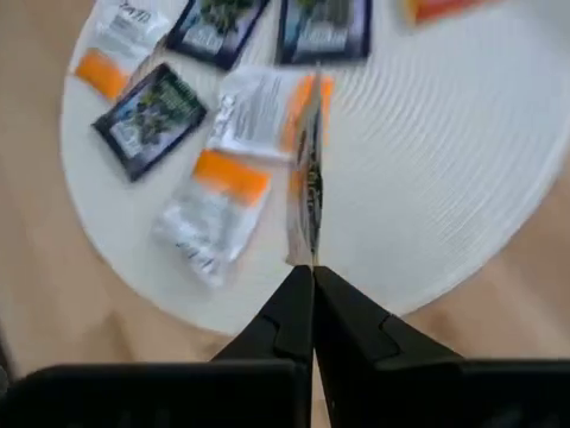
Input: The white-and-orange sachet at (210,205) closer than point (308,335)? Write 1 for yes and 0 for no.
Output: 0
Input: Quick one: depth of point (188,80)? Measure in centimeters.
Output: Somewhere near 28.7 centimeters.
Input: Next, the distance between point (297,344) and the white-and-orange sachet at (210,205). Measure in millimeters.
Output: Around 205 millimeters.
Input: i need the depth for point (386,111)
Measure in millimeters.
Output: Maybe 243 millimeters.
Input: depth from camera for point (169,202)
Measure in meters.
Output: About 0.269 meters from the camera.
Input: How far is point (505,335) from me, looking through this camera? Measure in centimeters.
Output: It's roughly 21.5 centimeters from the lens.
